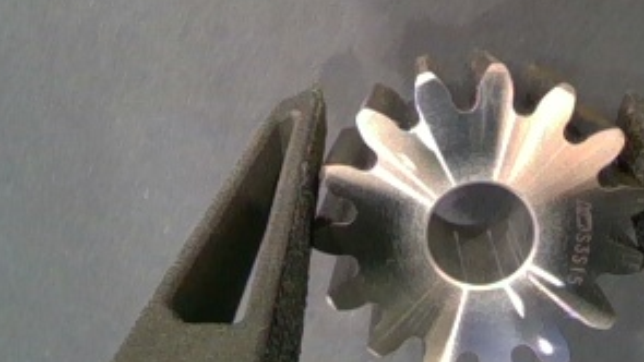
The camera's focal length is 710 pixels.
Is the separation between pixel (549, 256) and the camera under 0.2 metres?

yes

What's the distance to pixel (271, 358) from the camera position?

~0.077 metres

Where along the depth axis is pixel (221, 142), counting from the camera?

~0.167 metres

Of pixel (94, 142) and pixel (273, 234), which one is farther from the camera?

pixel (94, 142)

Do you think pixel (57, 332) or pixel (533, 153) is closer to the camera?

pixel (533, 153)

